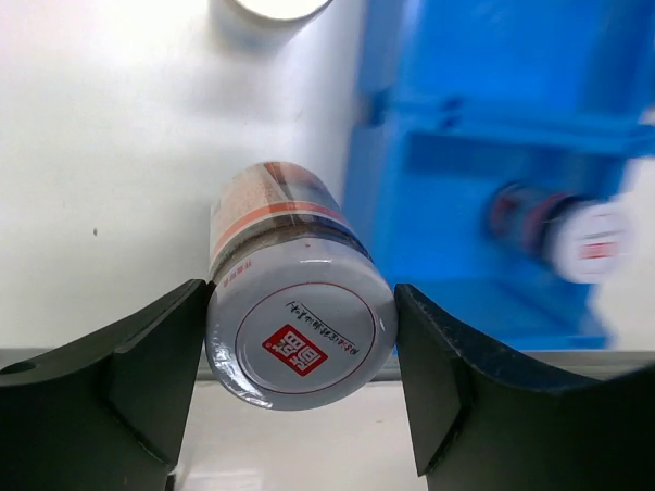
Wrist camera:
As far as I can tell, the short jar located at column 302, row 332 is 13 cm from the camera.
The surface at column 98, row 445 appears at a camera distance of 8 cm.
The surface at column 213, row 65 lies at roughly 31 cm from the camera.
Of the surface at column 471, row 470 and the surface at column 9, row 22, nearest the camera position is the surface at column 471, row 470.
The range from the camera to the surface at column 417, row 482 is 47 cm.
The camera is separated from the surface at column 565, row 42 by 36 cm.
In the real scene, the surface at column 565, row 42 and the surface at column 471, row 470 are separated by 40 cm, point to point.
Looking through the camera, the surface at column 223, row 224 is about 16 cm away.
